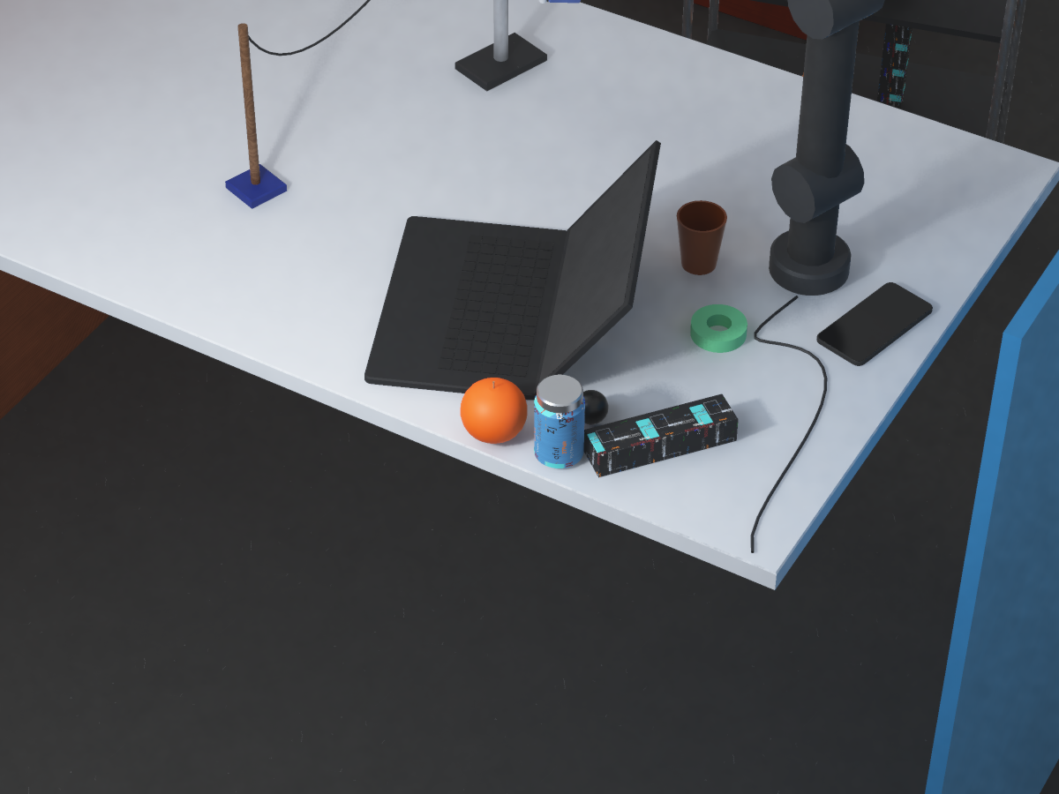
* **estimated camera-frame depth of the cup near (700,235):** 344 centimetres.
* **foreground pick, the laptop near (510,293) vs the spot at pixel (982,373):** The laptop near (510,293).
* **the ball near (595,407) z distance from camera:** 326 centimetres.
